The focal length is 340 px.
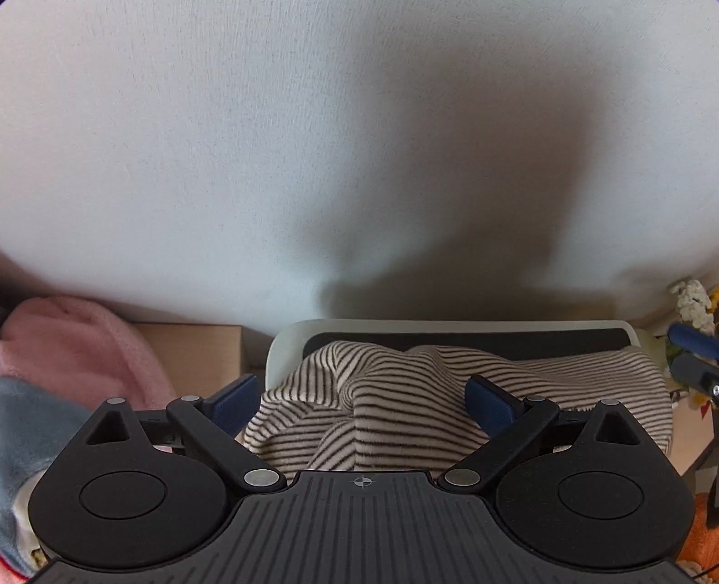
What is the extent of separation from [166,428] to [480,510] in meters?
0.086

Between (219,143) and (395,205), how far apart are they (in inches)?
5.01

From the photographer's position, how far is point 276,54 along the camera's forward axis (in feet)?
0.408

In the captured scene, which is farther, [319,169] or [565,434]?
[319,169]

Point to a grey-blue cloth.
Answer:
(24,432)

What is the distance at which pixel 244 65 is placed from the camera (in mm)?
127

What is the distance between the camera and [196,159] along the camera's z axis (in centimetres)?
17.6

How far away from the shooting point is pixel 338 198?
227mm

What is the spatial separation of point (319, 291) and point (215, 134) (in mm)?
205

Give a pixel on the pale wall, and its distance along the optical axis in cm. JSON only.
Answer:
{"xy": [315, 154], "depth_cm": 18.8}

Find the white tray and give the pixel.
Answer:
(288, 342)

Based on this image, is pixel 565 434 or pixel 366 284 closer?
pixel 565 434

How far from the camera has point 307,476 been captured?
0.200ft

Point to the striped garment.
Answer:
(405, 404)

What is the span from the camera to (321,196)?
0.732ft

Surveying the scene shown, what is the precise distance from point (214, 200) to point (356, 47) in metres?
0.139

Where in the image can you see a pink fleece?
[73,346]

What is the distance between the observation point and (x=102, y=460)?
0.053 m

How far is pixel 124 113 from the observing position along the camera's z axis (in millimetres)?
131

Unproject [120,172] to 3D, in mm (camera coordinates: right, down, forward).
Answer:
(-153, -77, 167)

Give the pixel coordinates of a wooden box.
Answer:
(196,350)

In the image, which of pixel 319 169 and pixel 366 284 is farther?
pixel 366 284

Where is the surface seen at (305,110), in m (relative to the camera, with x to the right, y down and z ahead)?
(-0.028, -0.095, 0.158)
